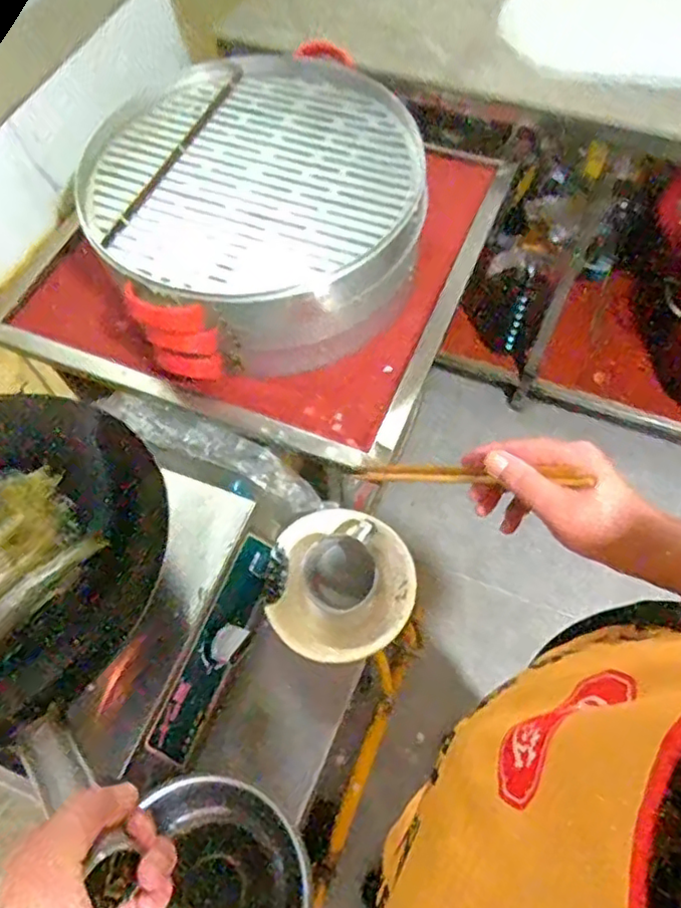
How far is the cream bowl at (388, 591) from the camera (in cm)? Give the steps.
Opposite edges: (338, 508), (338, 665)
True size ≈ 18.1 cm
Size in pixels = 665 - 508 = 157 px
Focal length ≈ 630 px
Distance from the camera = focal length · true size / size in pixels = 630 · 18.1 / 157 = 72.6 cm
